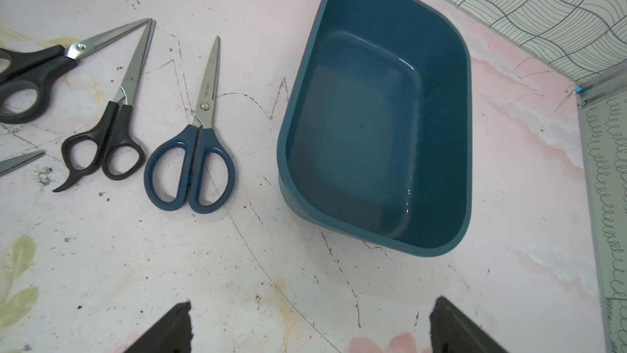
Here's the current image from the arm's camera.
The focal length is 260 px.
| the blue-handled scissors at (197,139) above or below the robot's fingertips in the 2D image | above |
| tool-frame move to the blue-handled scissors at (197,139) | left 9.9 cm; up 1.0 cm; forward 14.7 cm |
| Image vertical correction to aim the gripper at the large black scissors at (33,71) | up |
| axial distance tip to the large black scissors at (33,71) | 14.4 cm |
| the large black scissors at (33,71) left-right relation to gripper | left |
